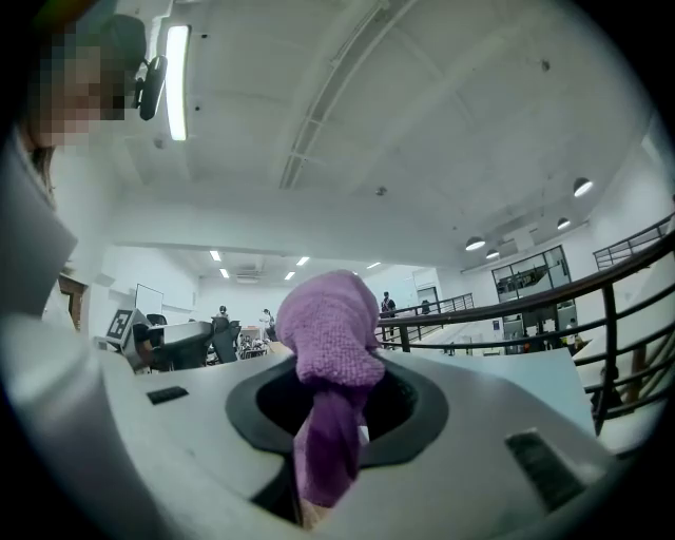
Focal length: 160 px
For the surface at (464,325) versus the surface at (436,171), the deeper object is the surface at (464,325).
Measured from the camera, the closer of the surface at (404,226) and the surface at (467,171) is the surface at (467,171).
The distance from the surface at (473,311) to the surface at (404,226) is 3.38 meters.
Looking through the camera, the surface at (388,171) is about 2.60 meters away.
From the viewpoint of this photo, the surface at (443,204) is 3.19 meters away.
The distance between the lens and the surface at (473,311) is 0.79 meters.
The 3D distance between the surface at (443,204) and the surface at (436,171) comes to 1.01 meters.
